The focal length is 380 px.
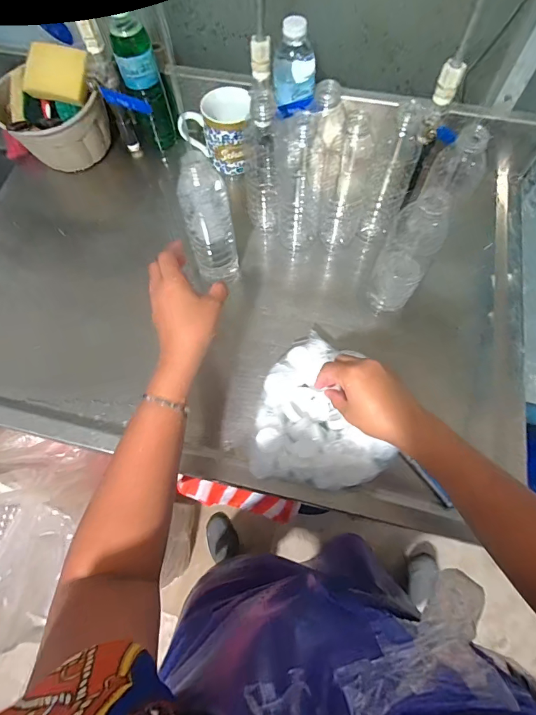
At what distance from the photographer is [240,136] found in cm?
61.0

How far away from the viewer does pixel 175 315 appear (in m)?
0.391

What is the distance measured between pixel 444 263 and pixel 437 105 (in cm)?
25.1

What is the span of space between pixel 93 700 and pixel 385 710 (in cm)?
14.7

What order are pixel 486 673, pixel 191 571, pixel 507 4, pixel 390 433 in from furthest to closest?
pixel 191 571 → pixel 507 4 → pixel 390 433 → pixel 486 673

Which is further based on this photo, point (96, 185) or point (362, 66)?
point (96, 185)

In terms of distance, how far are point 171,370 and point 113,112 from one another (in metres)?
0.532

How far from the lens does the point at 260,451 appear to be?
1.519 ft

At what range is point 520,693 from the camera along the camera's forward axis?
0.716 feet

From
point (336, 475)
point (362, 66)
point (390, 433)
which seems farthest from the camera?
point (362, 66)

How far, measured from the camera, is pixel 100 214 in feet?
2.581

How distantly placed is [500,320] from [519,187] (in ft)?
0.911

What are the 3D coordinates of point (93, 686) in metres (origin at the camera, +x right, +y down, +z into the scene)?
(-0.092, 0.174, 0.201)

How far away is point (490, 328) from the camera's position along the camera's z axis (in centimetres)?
55.8

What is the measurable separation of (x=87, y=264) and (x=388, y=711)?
893 millimetres

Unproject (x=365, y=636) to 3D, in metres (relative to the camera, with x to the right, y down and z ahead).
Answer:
(0.065, 0.186, 0.254)

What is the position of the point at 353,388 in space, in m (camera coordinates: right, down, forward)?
(0.090, 0.032, 0.399)

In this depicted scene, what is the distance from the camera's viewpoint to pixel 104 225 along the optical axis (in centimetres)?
80.4

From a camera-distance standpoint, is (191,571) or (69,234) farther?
(191,571)

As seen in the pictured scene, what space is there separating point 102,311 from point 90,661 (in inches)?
30.59

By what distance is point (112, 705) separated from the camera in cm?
19.3

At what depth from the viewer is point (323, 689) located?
0.690 feet

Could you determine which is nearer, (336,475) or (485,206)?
(336,475)
